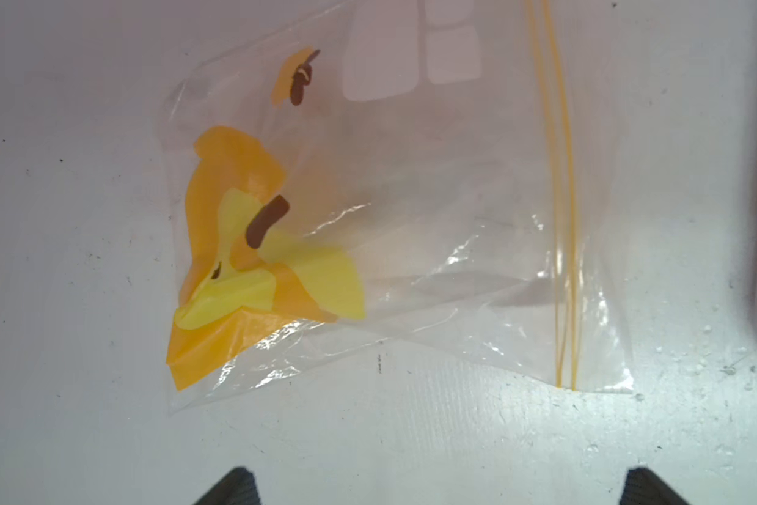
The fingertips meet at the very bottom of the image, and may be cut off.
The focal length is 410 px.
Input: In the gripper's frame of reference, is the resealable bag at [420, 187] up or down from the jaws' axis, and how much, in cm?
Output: Move 2.9 cm up.
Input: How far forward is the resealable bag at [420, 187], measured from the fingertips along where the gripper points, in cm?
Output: 12.7 cm in the pointing direction.
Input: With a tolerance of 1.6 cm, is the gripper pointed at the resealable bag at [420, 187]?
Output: no
